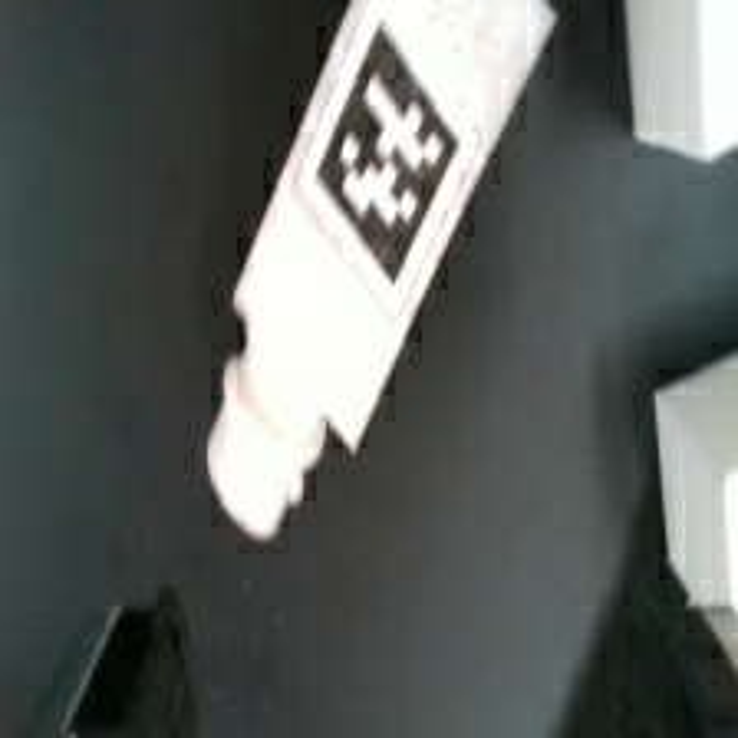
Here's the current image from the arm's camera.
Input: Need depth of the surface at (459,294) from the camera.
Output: approximately 13.6 centimetres
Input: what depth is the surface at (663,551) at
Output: approximately 15.0 centimetres
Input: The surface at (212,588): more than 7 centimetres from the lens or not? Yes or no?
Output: yes
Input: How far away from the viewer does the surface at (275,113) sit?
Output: approximately 12.8 centimetres
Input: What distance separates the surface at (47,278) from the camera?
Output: approximately 13.4 centimetres
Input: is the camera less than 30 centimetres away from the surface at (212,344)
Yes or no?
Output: yes
